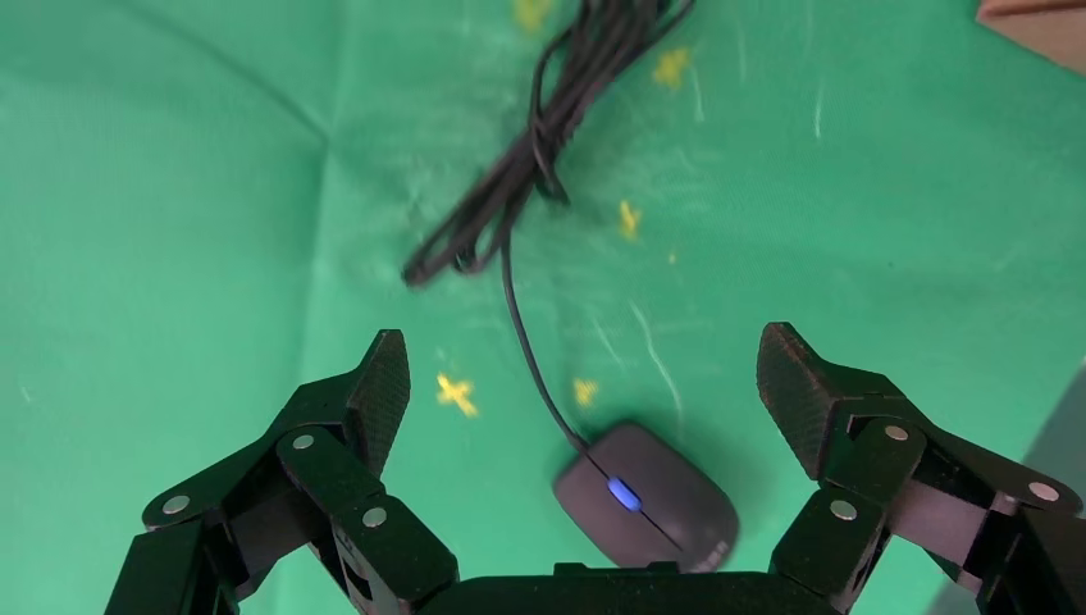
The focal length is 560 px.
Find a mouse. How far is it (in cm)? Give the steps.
Location: (648, 492)
Opposite edges: (607, 555), (692, 463)
Apparent size = sqrt((692 - 607)**2 + (555 - 463)**2) = 125 px
True size ~ 6.1 cm
Distance = focal length * true size / apparent size = 560 * 6.1 / 125 = 27.3 cm
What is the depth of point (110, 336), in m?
0.189
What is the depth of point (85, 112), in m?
0.165
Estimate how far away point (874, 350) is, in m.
0.289
